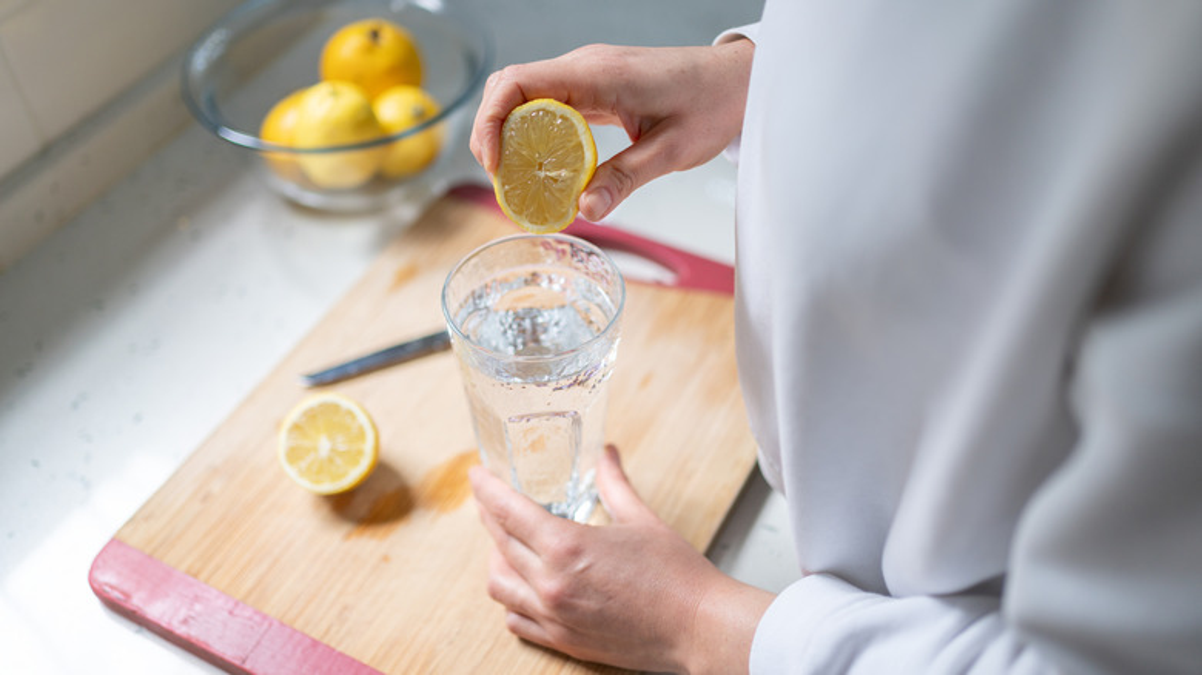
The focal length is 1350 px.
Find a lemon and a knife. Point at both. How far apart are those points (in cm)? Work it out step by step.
Lemon: pixel (544, 165), depth ~ 63.1 cm
Knife: pixel (379, 359), depth ~ 79.1 cm
Offset in the image plane ~ 13.9 cm
Depth offset = 79.1 - 63.1 = 16.0 cm
Total distance = sqrt(offset in the image plane**2 + depth offset**2) = sqrt(13.9**2 + 16.0**2) = 21.2 cm
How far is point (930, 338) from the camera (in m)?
0.50
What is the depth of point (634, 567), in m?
0.65
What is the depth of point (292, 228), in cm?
90.7
